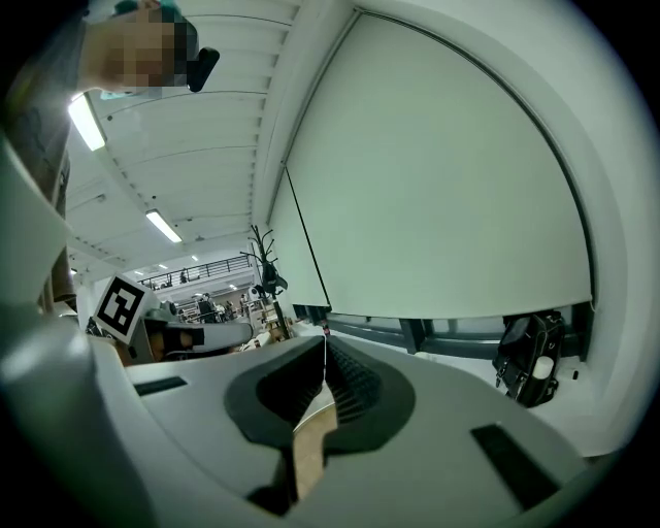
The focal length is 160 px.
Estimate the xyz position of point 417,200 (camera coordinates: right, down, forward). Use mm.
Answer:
(406, -271, 616)

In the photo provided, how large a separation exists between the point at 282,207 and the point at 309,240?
995 mm

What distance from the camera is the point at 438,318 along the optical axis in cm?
62.5

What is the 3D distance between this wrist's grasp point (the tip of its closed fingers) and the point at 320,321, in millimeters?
2394

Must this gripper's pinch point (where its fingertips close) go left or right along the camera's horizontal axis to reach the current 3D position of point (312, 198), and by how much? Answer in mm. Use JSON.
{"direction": "left", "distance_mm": 120}

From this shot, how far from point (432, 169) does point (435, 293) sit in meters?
0.544

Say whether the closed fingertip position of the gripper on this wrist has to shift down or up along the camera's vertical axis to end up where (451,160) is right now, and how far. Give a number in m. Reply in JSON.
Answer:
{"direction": "up", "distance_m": 0.442}

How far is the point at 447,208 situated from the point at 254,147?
2.345m

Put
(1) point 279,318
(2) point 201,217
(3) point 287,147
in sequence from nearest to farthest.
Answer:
(1) point 279,318
(3) point 287,147
(2) point 201,217

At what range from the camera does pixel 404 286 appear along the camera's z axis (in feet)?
2.539

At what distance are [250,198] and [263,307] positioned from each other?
277.6cm

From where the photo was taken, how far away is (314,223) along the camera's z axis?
1.502 meters

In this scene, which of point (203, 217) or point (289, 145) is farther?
point (203, 217)

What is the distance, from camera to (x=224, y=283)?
4.502 m

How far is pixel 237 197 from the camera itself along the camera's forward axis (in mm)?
2598

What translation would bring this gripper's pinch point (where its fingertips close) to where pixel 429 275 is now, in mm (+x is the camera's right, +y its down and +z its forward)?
(483, 16, 535)

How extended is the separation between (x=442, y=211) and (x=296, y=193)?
153.6 centimetres

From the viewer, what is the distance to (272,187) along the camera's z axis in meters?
2.264

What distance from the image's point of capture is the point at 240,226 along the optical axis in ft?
11.763

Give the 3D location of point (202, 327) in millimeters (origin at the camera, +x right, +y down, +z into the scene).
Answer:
(-134, 72, 135)

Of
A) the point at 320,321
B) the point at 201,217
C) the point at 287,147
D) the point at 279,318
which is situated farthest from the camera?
the point at 201,217

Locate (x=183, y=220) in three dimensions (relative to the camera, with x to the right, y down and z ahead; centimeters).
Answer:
(-286.3, -81.7, 240.8)

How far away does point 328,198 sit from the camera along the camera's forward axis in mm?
1194

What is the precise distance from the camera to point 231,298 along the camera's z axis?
4597 millimetres

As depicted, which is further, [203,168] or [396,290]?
[203,168]

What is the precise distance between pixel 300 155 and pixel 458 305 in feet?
5.843

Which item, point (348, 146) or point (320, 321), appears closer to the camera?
point (348, 146)
